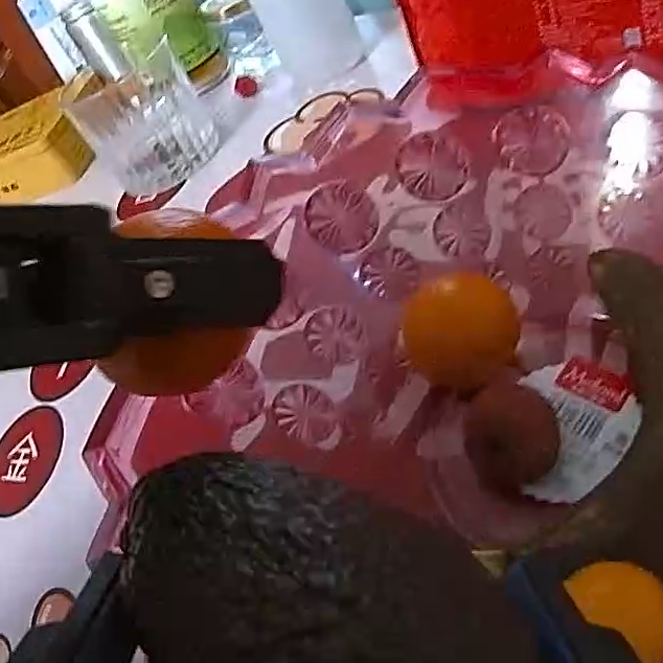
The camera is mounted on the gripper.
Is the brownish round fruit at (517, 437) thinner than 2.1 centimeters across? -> no
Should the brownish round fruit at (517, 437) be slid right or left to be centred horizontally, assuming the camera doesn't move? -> left
